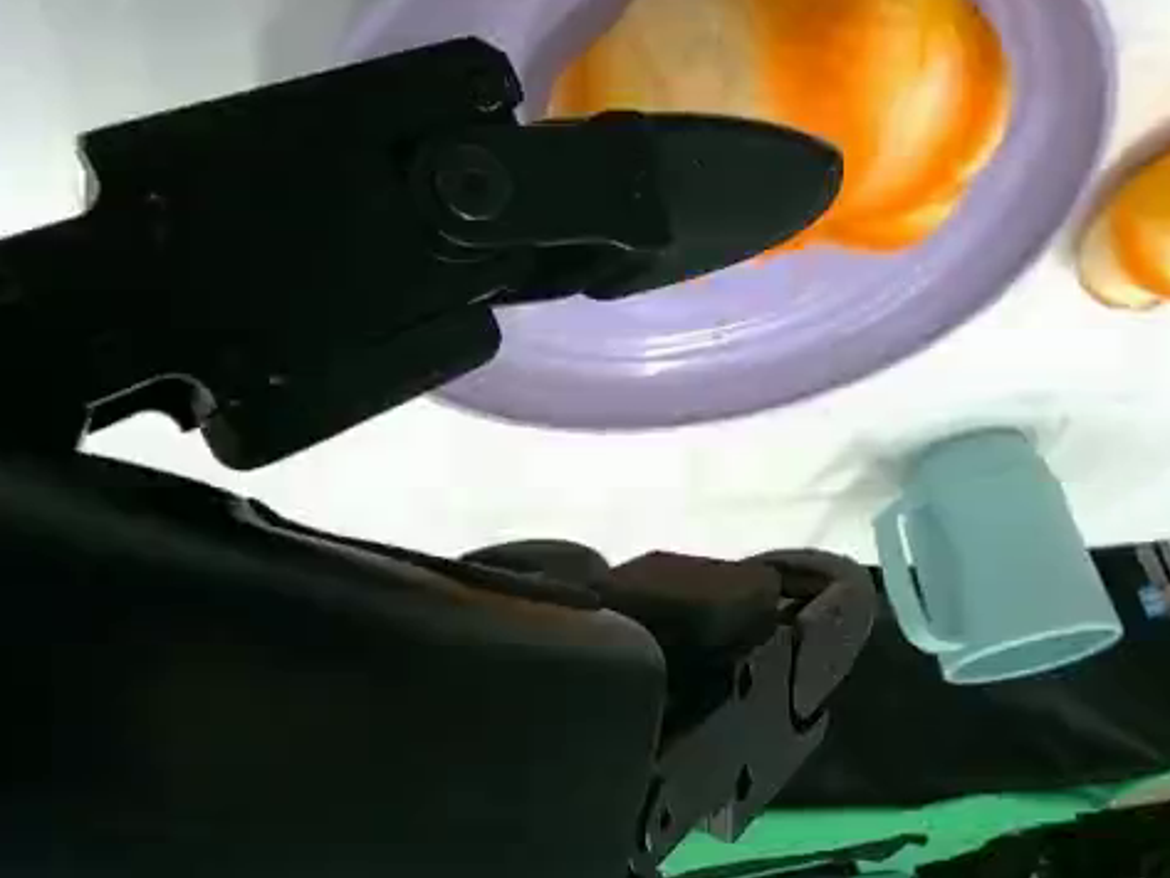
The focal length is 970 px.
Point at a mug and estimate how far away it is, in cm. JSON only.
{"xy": [990, 575], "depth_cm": 40.2}
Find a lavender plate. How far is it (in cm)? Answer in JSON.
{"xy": [760, 335], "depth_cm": 31.4}
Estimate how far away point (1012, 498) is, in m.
0.42
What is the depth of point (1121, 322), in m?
0.37
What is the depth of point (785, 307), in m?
0.31
